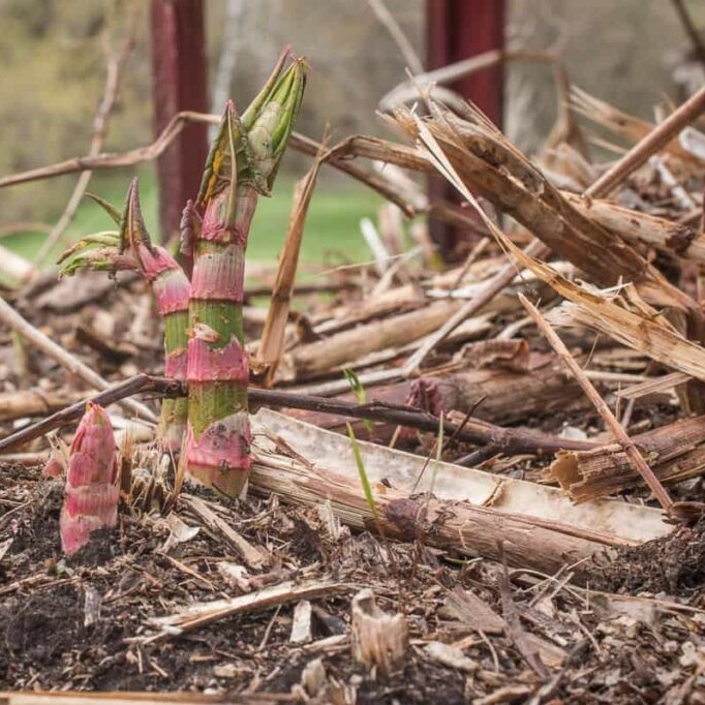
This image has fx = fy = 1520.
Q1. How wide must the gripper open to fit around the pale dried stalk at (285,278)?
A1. 8 mm.

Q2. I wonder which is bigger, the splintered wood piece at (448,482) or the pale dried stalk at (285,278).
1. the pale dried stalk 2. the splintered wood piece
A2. 2

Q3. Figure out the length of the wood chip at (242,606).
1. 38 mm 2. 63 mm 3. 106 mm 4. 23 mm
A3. 2

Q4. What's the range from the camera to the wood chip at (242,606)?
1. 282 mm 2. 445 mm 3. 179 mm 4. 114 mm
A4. 2

